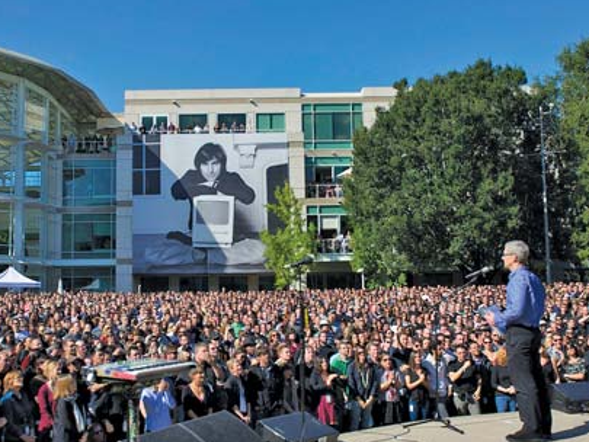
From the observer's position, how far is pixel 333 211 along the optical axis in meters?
49.0

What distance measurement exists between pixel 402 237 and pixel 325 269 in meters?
12.4

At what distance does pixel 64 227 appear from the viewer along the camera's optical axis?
44.2 meters

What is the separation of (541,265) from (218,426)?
1632 inches

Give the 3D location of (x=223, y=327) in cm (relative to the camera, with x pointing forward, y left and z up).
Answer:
(1683, 196, -293)

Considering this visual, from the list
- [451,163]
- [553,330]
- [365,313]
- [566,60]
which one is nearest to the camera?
[553,330]

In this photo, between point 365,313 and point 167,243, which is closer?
point 365,313

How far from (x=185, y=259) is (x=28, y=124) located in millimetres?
14329

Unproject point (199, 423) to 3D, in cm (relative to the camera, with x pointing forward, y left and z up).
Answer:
(544, 85, -182)

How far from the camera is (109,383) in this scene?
402 centimetres

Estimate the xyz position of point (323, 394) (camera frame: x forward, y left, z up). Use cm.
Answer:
(981, -46, -277)

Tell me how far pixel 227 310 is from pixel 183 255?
25.8 meters

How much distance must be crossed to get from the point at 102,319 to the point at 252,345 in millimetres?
7237

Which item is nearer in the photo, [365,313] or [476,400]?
[476,400]

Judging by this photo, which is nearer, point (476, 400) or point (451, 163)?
point (476, 400)

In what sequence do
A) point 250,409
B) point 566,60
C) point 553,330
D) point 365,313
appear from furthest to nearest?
point 566,60, point 365,313, point 553,330, point 250,409

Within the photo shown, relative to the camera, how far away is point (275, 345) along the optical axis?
11.9 m

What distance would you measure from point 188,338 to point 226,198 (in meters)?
32.6

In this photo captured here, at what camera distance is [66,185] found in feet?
148

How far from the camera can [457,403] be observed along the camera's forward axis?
10.7 metres

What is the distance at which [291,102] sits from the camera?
5100 centimetres

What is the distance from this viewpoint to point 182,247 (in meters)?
44.9

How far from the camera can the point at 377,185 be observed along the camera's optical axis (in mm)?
39387
